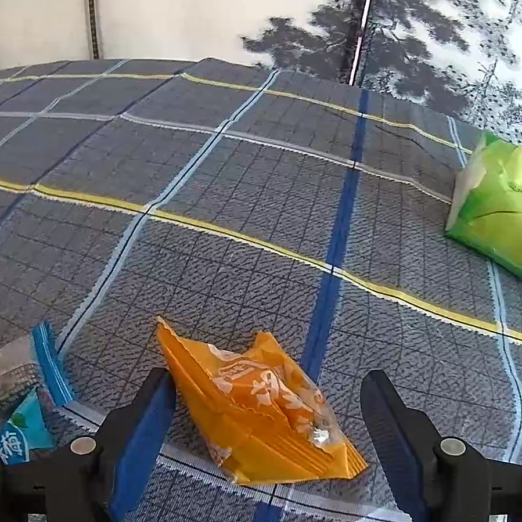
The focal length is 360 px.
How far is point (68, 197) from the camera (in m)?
0.199
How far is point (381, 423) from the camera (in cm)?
9.2
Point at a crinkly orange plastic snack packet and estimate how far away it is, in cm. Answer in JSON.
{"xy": [266, 406], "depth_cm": 9.8}
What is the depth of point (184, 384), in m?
0.105
